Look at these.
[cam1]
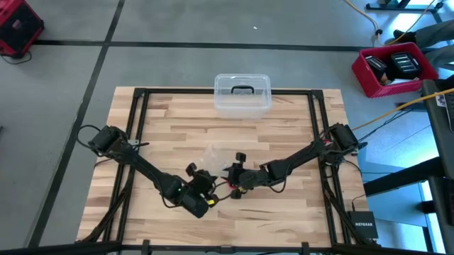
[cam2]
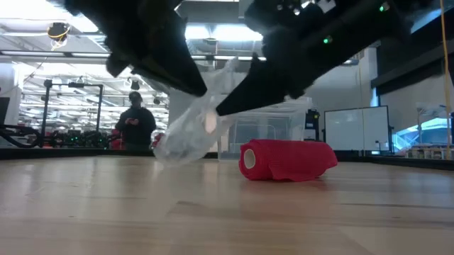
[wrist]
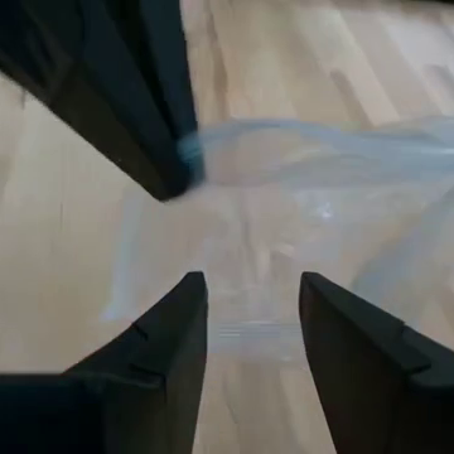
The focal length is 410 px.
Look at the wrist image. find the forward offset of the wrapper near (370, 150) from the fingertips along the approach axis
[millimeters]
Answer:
Around 186 mm
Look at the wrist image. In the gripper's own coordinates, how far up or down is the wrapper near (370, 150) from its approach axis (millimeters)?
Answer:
Up: 5 mm
